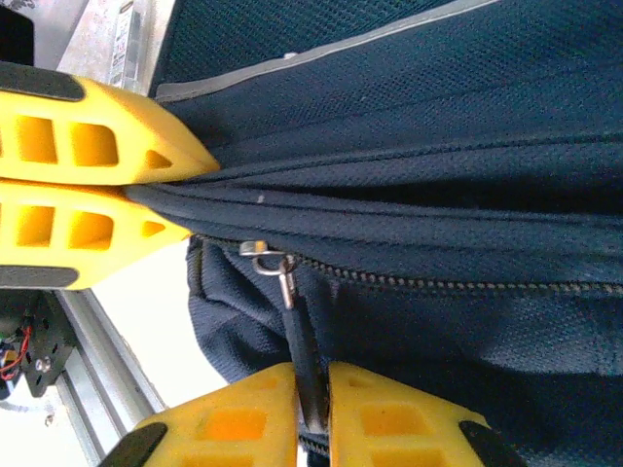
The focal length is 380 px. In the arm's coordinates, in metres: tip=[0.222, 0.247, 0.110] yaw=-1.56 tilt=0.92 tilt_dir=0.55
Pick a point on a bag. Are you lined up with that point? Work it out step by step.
Bag: pixel (483, 164)
Where the gripper would land if lowered straight down: (435, 369)
Error right in the picture: about 0.046 m
Error up in the picture: about 0.039 m
Picture right, in the arm's axes = (cos(yaw), sin(yaw)) = (cos(-1.56), sin(-1.56)) = (0.011, -1.000)
Picture up, in the arm's axes = (-sin(yaw), cos(yaw)) = (1.000, 0.011)
Move = error right * picture right + error up * picture up = 0.046 * (0.011, -1.000) + 0.039 * (1.000, 0.011) = (0.040, -0.046) m
New position = tip + move = (0.222, 0.247) + (0.040, -0.046) = (0.262, 0.201) m
Length of the move = sqrt(0.040^2 + (-0.046)^2) = 0.061 m
Lined up (within 0.02 m)? 0.061 >= 0.02, so no
